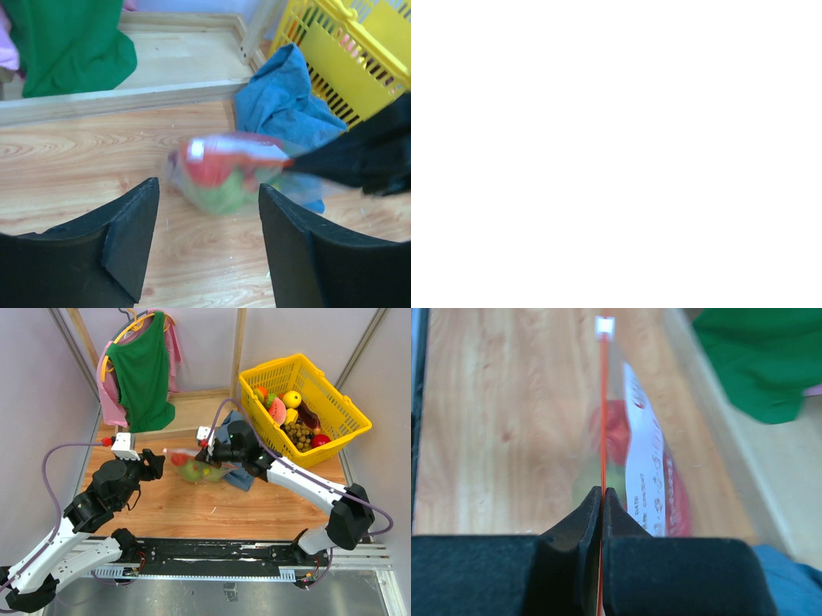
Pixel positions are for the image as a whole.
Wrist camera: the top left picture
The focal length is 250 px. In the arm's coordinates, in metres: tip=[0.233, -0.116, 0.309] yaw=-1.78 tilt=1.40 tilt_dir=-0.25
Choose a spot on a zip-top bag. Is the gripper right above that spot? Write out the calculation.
Zip-top bag: at (224, 173)
Spot straight below the gripper: (162, 258)
Offset right in the picture ≈ 0.046 m
Offset up in the picture ≈ 0.068 m
Picture right, in the arm's axes = (cos(yaw), sin(yaw)) = (cos(-1.78), sin(-1.78)) = (-0.208, -0.978)
Picture up, in the arm's axes = (-sin(yaw), cos(yaw)) = (0.978, -0.208)
Move = offset right × picture right + offset up × picture up = 0.046 × (-0.208, -0.978) + 0.068 × (0.978, -0.208) = (0.057, -0.059) m
New position = tip + move = (0.233, -0.116) + (0.057, -0.059) = (0.290, -0.175) m
Distance to move = √(0.057² + (-0.059)²) = 0.082 m
Lined up (within 0.02 m)? 0.082 ≥ 0.02, so no
